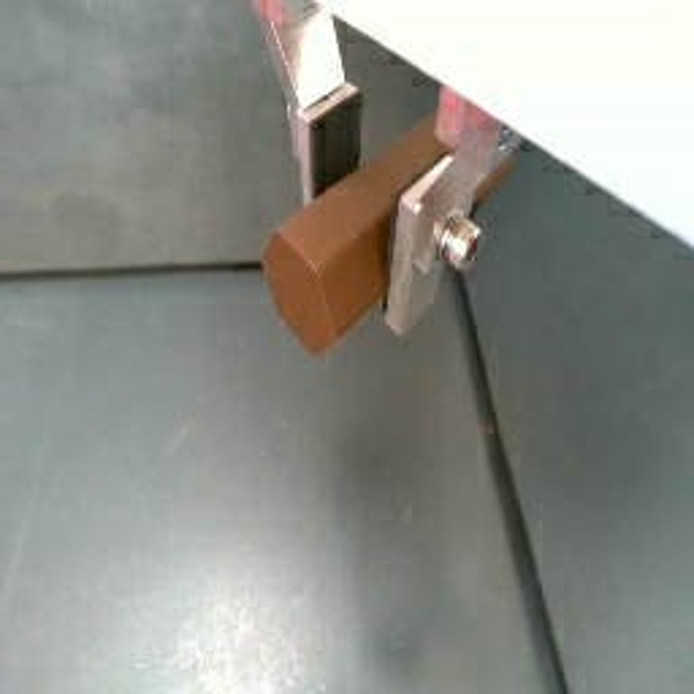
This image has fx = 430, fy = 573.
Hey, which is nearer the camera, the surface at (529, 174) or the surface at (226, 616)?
the surface at (226, 616)

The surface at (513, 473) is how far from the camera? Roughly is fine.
22 cm

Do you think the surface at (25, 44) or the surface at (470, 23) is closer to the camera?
the surface at (470, 23)

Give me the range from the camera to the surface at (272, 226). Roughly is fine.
28 cm

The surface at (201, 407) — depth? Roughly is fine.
24 cm

